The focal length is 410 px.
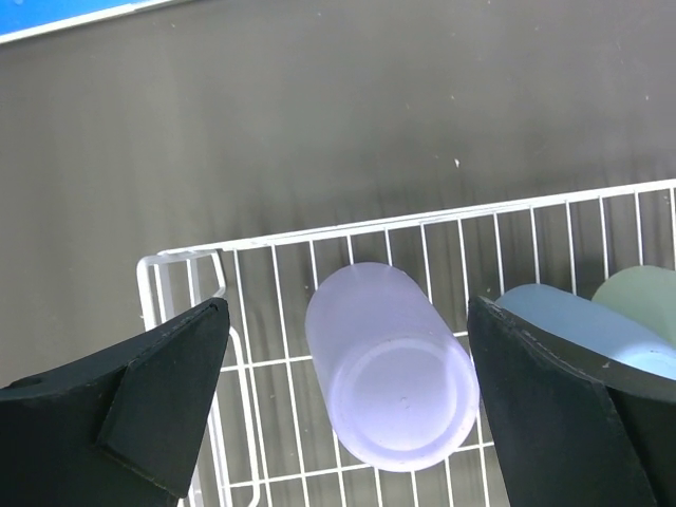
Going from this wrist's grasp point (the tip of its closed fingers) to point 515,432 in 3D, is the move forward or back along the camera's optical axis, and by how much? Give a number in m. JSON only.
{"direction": "back", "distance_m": 0.045}

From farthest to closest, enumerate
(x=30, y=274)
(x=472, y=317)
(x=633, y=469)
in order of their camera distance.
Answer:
(x=30, y=274) > (x=472, y=317) > (x=633, y=469)

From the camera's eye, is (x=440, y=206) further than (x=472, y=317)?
Yes

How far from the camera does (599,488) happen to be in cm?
7.2

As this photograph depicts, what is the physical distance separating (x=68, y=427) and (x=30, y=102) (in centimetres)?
34.1

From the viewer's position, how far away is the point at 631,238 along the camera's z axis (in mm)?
343

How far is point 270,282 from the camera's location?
32.8 centimetres

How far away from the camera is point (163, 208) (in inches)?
12.59

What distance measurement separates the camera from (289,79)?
1.049ft

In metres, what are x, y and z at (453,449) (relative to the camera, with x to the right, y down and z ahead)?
(0.044, 0.077, 0.162)

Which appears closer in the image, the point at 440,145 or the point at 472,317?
the point at 472,317

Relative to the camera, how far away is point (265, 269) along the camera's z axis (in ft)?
1.073

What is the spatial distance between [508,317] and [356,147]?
0.770 ft

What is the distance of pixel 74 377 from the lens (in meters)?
0.079

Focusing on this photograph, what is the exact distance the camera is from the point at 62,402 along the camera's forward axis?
0.065m

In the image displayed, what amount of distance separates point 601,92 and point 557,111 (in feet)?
0.134

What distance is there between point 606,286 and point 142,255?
0.348m

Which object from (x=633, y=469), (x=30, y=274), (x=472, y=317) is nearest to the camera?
(x=633, y=469)

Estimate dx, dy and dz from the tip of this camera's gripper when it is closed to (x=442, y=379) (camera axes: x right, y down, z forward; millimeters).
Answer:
(38, 30, 13)

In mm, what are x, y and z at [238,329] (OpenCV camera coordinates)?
(-84, 60, 328)

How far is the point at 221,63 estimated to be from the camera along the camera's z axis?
1.037 feet

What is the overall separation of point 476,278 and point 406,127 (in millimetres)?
135

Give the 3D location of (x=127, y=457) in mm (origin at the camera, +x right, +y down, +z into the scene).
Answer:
(-44, 42, 84)

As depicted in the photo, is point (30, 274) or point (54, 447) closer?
point (54, 447)

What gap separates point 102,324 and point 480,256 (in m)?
0.306

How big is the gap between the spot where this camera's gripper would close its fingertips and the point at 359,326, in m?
0.035

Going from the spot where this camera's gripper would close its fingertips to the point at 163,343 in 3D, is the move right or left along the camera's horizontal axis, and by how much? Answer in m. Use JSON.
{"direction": "left", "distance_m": 0.045}
